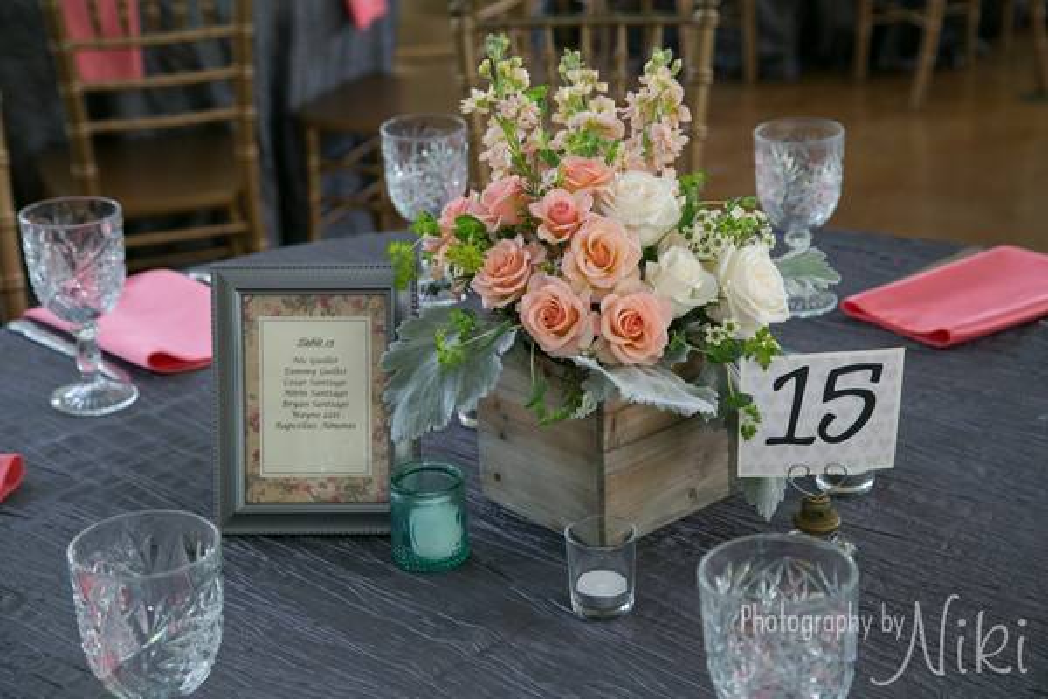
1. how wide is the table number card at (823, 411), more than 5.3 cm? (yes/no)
yes
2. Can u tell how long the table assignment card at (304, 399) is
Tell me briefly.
My estimate is 20 cm.
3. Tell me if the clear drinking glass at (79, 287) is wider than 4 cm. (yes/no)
yes
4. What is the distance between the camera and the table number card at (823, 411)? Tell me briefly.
185 cm from the camera.
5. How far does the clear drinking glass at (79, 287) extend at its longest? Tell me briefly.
It comes to about 19 cm.
